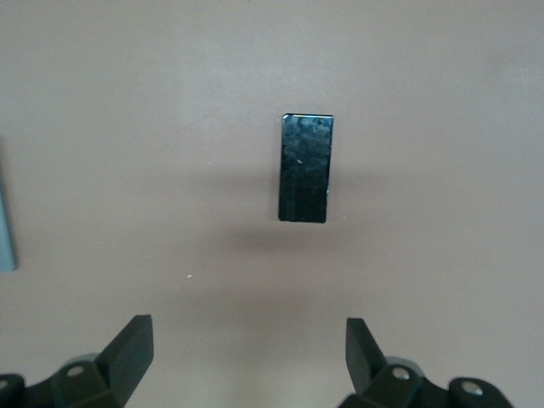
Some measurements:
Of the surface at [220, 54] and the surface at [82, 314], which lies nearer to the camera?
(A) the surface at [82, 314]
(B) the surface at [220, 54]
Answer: B
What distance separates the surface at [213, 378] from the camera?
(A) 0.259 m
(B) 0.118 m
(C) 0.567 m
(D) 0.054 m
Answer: C
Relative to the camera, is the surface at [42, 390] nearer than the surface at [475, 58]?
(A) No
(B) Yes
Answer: B
